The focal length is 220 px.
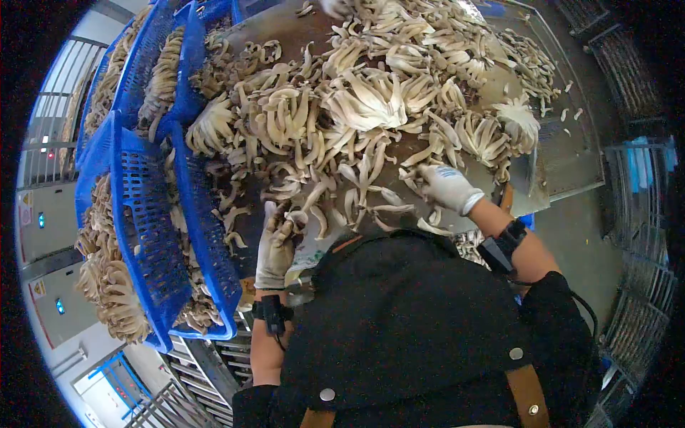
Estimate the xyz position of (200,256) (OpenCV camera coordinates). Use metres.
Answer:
(-0.354, 0.085, 0.428)

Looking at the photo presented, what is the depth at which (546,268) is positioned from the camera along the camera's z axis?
259 millimetres

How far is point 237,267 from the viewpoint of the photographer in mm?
583

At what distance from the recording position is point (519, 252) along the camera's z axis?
272 mm

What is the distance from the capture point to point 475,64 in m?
0.40

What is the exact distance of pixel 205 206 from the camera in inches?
18.99

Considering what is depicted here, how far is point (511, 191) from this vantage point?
1.508 feet

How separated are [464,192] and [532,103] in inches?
24.38

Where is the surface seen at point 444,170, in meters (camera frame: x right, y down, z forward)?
(0.177, -0.094, 0.376)

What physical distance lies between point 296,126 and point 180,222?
0.35m

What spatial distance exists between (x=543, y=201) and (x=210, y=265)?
935mm

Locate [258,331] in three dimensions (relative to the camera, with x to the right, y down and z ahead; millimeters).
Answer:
(-173, 209, 353)

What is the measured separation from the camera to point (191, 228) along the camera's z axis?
1.390 feet

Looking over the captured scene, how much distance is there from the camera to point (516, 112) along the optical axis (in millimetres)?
346

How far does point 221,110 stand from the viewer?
43.0cm

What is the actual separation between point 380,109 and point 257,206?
15.25 inches
